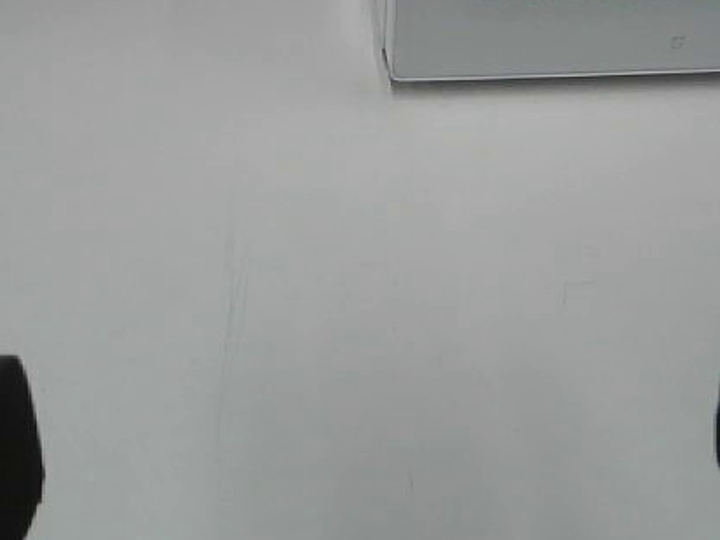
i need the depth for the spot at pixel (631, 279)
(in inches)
~17.8 inches
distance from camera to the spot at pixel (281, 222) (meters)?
~0.477 meters
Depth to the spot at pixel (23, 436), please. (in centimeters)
~12.0 centimeters
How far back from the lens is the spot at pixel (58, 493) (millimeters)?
~385 millimeters
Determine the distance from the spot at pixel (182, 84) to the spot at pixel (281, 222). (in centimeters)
~13.6 centimeters
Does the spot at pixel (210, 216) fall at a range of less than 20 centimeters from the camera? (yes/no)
no
